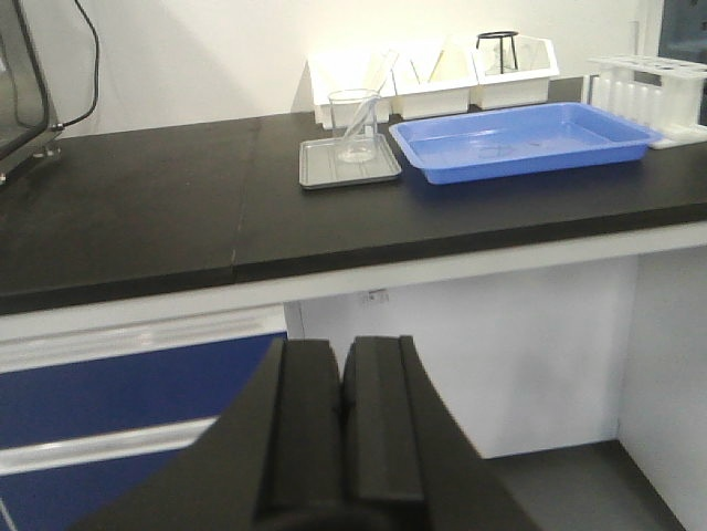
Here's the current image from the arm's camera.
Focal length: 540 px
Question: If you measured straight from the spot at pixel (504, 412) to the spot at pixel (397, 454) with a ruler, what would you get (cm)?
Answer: 120.6 cm

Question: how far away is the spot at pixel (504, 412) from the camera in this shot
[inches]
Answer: 46.7 in

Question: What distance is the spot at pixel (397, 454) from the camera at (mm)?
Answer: 84 mm

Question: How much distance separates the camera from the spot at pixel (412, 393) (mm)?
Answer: 104 mm

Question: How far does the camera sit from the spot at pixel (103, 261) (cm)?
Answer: 61.2 cm

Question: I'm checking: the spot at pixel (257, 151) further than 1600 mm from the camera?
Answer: no

